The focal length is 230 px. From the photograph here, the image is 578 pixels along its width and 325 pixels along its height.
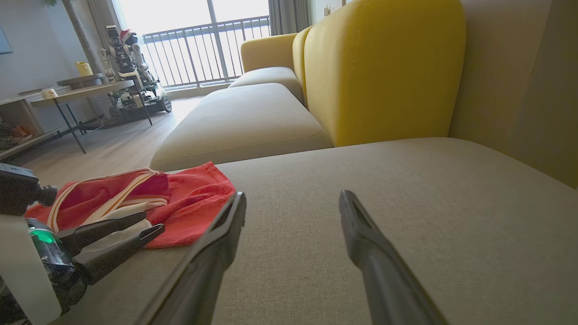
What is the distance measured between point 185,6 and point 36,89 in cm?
230.1

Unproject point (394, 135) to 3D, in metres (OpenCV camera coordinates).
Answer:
(0.299, -0.075, 0.667)

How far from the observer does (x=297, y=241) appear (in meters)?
0.263

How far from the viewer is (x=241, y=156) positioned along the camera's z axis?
2.306ft

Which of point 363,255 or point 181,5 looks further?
point 181,5

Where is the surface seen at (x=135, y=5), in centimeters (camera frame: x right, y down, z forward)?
(-228.4, -234.0, 351.8)

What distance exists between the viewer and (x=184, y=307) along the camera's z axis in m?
0.061

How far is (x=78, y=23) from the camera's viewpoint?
2.718 m

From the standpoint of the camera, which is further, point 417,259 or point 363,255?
point 417,259

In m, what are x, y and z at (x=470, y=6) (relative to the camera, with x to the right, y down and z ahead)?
(0.435, -0.376, 0.561)

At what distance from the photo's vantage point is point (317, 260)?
0.238m

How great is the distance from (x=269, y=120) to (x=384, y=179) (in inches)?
21.09

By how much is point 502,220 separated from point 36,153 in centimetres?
322.1

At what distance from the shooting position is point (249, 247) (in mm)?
262

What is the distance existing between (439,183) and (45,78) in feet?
12.190

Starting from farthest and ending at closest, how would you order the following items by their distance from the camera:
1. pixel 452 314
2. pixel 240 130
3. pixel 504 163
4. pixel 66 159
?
pixel 66 159
pixel 240 130
pixel 504 163
pixel 452 314

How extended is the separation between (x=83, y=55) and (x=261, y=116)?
3581mm

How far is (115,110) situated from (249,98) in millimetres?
2353

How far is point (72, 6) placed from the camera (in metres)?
2.640

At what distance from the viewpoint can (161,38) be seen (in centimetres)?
368.6

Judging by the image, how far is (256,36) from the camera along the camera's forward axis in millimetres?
3686

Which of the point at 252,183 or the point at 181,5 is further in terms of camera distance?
the point at 181,5

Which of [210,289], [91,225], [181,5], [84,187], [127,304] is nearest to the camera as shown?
[210,289]
